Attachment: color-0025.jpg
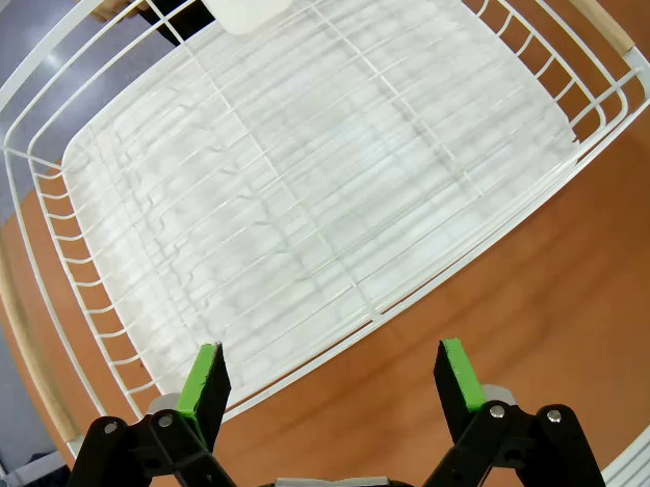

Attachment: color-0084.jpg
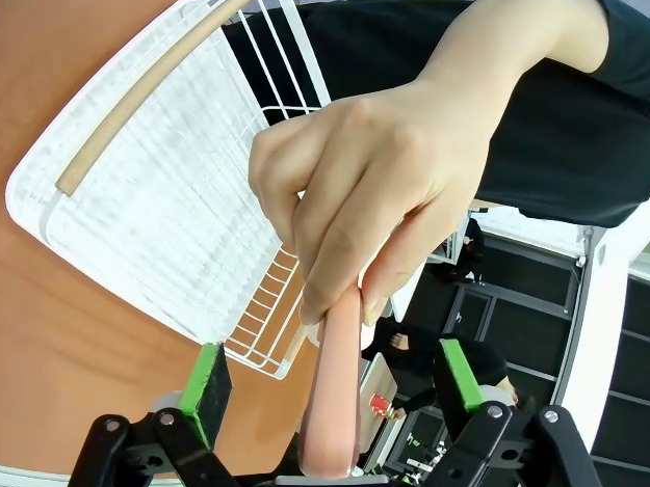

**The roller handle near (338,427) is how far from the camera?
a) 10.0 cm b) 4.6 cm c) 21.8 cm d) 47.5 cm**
a)

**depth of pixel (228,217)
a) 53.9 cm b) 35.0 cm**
a)

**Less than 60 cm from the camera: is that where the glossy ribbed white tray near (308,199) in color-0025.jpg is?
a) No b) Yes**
b)

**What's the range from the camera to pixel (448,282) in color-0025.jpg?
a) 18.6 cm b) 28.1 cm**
b)

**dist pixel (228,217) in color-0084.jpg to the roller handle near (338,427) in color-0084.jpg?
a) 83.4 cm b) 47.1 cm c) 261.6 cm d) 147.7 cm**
b)

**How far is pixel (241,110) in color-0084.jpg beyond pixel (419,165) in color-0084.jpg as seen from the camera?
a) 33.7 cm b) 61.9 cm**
a)

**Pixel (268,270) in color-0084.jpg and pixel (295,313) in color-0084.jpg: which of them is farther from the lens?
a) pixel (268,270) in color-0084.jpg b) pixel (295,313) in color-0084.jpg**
b)

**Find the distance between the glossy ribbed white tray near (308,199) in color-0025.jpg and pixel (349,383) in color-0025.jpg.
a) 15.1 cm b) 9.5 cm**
a)

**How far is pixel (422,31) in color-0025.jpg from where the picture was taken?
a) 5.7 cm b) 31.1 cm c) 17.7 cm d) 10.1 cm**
b)

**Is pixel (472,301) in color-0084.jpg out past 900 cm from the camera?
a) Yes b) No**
b)

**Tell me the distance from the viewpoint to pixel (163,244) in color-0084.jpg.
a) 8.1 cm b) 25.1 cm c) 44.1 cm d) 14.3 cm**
c)

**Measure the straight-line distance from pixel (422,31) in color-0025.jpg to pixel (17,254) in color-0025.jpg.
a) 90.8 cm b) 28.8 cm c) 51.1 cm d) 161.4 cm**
c)

